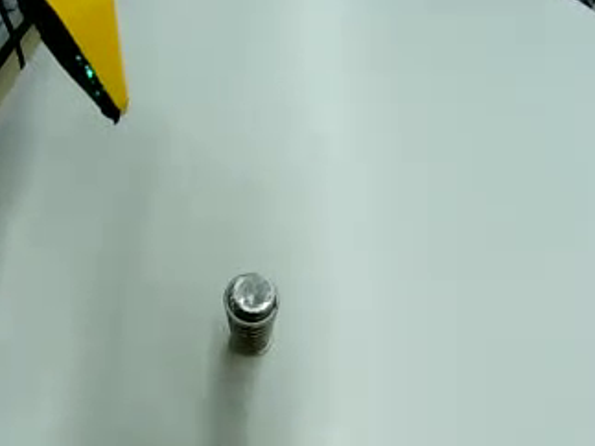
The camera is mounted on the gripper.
the surface at (234,327) distance from viewpoint: 12.0 centimeters
the surface at (345,15) distance from viewpoint: 28.4 centimeters
the surface at (223,56) distance from viewpoint: 24.1 centimeters
